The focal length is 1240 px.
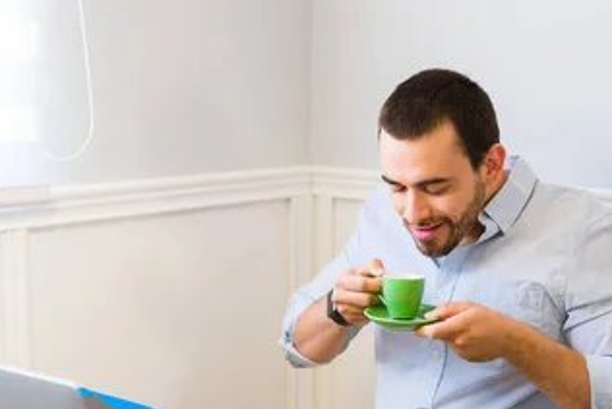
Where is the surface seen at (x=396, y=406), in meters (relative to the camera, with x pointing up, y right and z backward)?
(-0.34, 0.15, -2.07)

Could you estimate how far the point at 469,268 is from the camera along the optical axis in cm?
202

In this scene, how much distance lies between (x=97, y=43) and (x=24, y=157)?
27 cm

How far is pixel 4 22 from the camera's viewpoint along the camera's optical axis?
7.32 feet

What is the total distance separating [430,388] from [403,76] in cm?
86

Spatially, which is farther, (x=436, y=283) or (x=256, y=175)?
(x=256, y=175)

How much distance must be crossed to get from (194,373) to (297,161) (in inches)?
21.4

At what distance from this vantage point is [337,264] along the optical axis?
7.21 ft

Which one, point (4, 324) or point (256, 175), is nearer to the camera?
point (4, 324)

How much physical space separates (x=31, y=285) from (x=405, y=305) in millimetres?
817

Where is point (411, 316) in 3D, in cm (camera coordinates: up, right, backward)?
(-17, 16, -182)

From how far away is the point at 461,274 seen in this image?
6.66ft

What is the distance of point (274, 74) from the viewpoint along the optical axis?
9.11ft

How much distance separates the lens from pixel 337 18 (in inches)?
110

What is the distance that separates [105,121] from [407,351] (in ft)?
2.56

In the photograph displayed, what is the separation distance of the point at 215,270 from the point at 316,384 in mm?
408

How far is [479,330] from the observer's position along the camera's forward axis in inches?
68.9

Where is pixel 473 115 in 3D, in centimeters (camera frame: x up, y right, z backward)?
(14, 26, -194)

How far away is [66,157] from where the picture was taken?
2.36m

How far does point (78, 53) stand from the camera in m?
2.36
